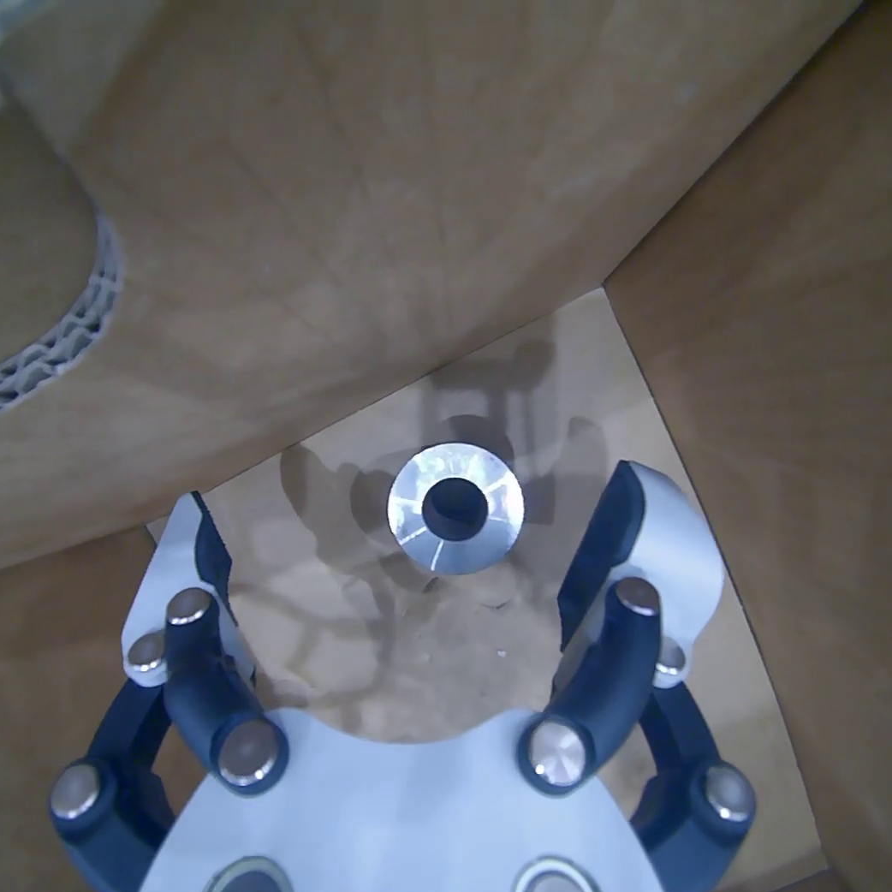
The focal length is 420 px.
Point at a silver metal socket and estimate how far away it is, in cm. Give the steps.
Pixel: (503, 505)
Opposite edges: (423, 568), (488, 451)
Apparent span = √((488 - 423)² + (568 - 451)²) = 134 px
Physical span ≈ 4.0 cm
Depth = focal length · physical span / apparent span = 420 · 4.0 / 134 = 12.5 cm
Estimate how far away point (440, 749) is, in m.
0.07
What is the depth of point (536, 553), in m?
0.18
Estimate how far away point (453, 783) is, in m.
0.06
